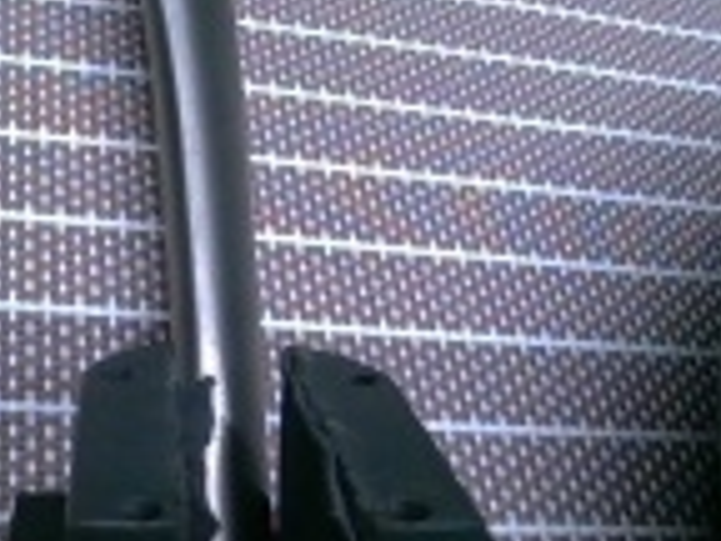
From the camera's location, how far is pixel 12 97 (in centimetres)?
13.4

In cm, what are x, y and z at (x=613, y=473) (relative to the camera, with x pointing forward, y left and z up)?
(13.6, -2.9, -2.5)

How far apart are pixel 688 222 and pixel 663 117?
21mm

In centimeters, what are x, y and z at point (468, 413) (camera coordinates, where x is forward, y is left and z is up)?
(13.3, -1.2, -1.7)

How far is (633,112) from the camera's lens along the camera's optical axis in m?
0.180

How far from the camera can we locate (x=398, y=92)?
162mm

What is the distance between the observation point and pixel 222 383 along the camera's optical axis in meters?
0.100

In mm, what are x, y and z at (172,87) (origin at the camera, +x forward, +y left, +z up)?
(122, 21, 20)

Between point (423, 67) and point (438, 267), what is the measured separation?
3.7 centimetres

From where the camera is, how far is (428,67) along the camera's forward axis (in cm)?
16.8

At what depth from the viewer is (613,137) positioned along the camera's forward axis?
6.86 inches

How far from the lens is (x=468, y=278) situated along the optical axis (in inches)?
5.74

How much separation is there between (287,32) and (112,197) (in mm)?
44

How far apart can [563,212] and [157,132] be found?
61 millimetres

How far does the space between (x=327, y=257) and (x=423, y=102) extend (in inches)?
1.37

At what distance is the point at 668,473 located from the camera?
140mm

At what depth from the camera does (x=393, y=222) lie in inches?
5.77
